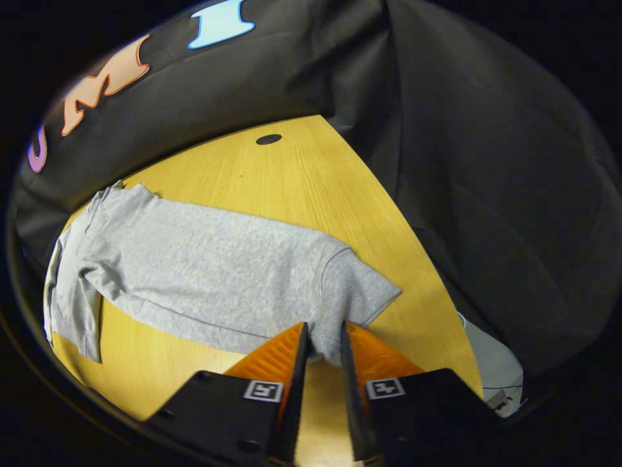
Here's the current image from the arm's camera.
**how far is it the sleeve cuff at 363,292 to the point at 159,165
Measure in cm.**
I'd say 62.0 cm.

**Is it the point at 245,264 or the point at 159,165 that's closer to the camera?**
The point at 245,264, by the look of it.

**So how far away from us is the sleeve cuff at 363,292 in this picture in cm?**
Roughly 15.8 cm from the viewpoint.

**Work out how far the point at 405,267 is from the camera's viewpoint. Measure in cm.**
Its depth is about 18.1 cm.

**Compute the depth of the point at 188,277 in camera coordinates. Measure in cm.**
About 18.0 cm from the camera.

**In this image, which is closer: the point at 202,273 or the point at 247,115?**
The point at 202,273, by the look of it.

**At what distance from the camera does the point at 448,139 appear in cm?**
That's 46.5 cm.

